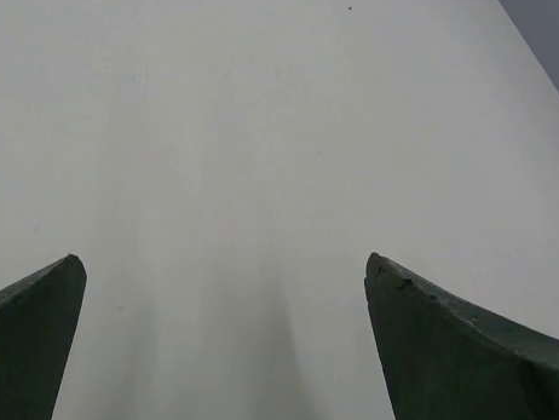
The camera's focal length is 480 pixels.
Operator: What's the camera's distance to point (218, 299)? Use a full sentence.
Robot: The z-distance from the camera to point (218, 299) is 21.7 cm.
Operator: Does point (64, 65) or point (455, 323) sit farther from the camera? Use a full sentence.
Robot: As for point (64, 65) and point (455, 323), the farther away is point (64, 65).
Operator: So is point (401, 340) further from the camera than 20 cm, would you say?
Robot: No
Operator: How much is the distance from point (18, 335) to point (218, 299)? Use a full sentence.
Robot: Taking depth into account, point (18, 335) and point (218, 299) are 12.3 cm apart.
Operator: Is point (252, 61) less than 10 cm from the camera?
Robot: No
